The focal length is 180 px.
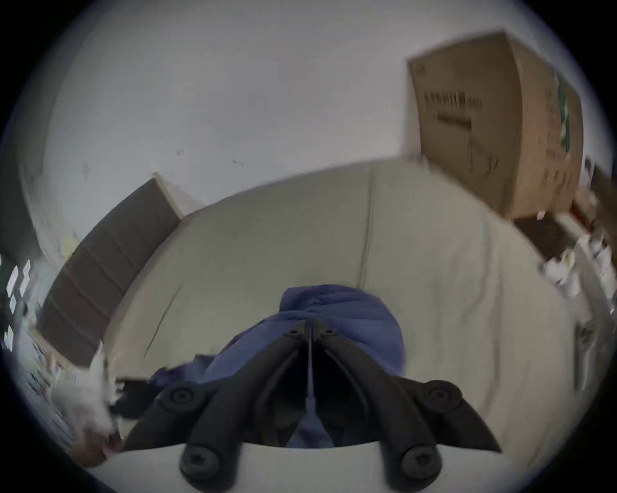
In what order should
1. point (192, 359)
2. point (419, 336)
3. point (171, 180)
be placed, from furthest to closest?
point (171, 180)
point (192, 359)
point (419, 336)

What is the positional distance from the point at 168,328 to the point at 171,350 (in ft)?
0.255

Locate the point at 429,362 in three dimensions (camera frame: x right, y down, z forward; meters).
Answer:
(0.154, 0.147, 0.168)

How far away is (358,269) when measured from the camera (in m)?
0.322

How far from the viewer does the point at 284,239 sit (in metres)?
0.466

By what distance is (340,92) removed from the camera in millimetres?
595

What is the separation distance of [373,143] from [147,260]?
4.338ft

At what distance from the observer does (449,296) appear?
0.722 ft

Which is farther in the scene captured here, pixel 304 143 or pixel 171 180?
pixel 171 180

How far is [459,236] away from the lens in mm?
293

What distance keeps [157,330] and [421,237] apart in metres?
0.694

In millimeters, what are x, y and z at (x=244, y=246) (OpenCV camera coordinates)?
(-186, -1, 509)

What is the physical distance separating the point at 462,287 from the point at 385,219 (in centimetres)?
23.8

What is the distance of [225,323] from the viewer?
1.046 ft

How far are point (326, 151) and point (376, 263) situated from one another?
673 mm

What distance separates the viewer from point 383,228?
383 millimetres

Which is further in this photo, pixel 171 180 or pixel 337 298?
pixel 171 180

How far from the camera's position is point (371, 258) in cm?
33.0

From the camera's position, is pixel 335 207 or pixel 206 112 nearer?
pixel 335 207

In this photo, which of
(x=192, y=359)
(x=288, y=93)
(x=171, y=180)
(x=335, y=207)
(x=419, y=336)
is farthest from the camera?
(x=171, y=180)

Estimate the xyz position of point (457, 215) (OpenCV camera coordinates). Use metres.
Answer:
(0.353, -0.073, 0.335)

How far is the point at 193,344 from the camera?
29.7 centimetres

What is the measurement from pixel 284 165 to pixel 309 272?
2.269ft
